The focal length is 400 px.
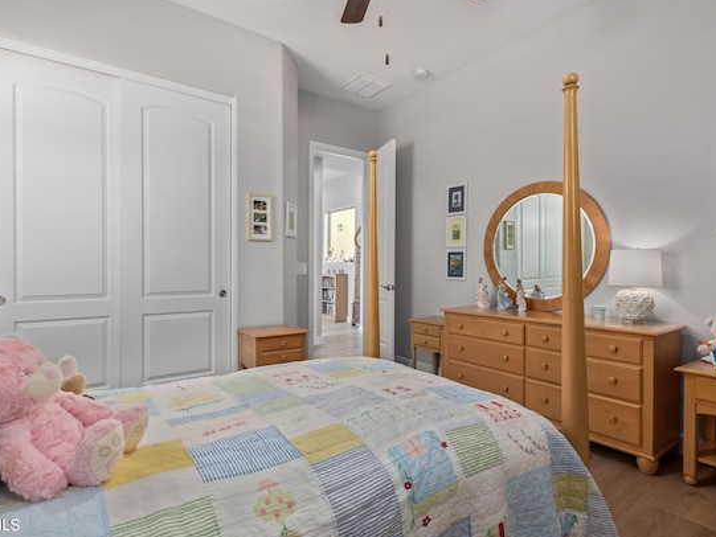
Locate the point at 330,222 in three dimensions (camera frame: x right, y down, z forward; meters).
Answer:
(-0.60, -0.97, 8.44)

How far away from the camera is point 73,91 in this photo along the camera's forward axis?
2.54m

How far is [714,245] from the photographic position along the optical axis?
235cm

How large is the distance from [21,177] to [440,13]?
9.97ft

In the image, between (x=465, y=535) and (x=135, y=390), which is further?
(x=135, y=390)

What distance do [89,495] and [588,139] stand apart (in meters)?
3.36

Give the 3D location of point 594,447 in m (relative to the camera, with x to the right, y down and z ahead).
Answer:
(1.54, 1.17, 2.61)

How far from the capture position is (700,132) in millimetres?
2400

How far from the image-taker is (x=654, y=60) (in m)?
2.59

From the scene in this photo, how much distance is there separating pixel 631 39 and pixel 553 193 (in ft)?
3.57

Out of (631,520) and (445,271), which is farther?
(445,271)

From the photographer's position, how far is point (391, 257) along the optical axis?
13.9 ft

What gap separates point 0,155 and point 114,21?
1.16 meters

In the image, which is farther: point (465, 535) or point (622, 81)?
point (622, 81)

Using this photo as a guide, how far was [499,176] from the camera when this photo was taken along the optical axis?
11.5 ft

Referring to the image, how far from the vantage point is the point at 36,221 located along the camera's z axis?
244cm

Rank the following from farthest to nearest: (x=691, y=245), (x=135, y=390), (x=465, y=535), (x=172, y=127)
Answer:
(x=172, y=127) > (x=691, y=245) > (x=135, y=390) > (x=465, y=535)

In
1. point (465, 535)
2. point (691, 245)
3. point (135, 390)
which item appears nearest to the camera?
point (465, 535)

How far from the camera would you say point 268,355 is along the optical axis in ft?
9.71

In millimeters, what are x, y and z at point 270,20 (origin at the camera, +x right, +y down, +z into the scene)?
(-681, -1928, 3069)

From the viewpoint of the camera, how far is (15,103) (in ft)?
7.77

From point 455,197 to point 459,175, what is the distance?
0.71ft

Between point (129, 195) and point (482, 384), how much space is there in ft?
9.60
